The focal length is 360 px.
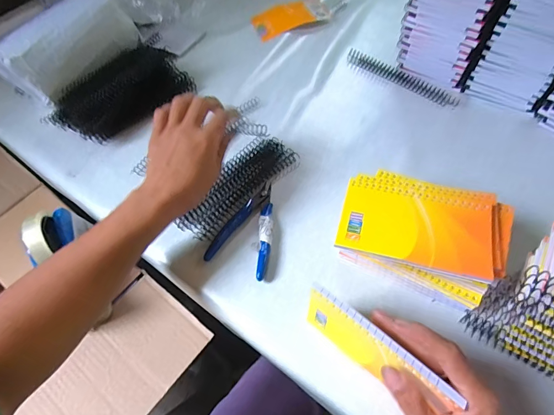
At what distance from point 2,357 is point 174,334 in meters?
0.234

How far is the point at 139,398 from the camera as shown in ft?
1.487

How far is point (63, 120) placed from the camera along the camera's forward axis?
50.8cm

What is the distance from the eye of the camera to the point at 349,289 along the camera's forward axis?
1.202 ft

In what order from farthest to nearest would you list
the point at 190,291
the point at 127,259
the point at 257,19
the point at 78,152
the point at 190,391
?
the point at 190,391, the point at 257,19, the point at 78,152, the point at 190,291, the point at 127,259

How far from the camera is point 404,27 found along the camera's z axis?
19.25 inches

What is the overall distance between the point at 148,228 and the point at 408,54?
42.8 centimetres

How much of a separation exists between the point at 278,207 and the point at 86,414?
350 mm

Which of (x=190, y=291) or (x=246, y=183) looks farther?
(x=246, y=183)

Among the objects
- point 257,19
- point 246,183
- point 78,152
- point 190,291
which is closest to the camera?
point 190,291

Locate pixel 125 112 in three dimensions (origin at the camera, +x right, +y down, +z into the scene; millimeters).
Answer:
(-218, -137, 514)

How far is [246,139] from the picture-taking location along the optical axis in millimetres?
476

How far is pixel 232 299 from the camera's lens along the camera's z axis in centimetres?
37.5

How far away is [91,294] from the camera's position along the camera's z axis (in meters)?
0.309

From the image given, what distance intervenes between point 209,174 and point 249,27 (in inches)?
15.81

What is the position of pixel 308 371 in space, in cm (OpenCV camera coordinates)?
(3.0, 15.4, 33.7)

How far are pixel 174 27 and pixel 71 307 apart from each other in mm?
506

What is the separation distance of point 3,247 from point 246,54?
522 millimetres

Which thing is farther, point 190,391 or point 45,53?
point 190,391

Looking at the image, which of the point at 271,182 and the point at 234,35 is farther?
the point at 234,35

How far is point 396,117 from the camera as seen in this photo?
49.8 centimetres

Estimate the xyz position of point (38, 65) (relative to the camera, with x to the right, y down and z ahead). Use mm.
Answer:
(-322, -192, 485)

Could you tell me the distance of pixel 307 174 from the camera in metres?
0.452
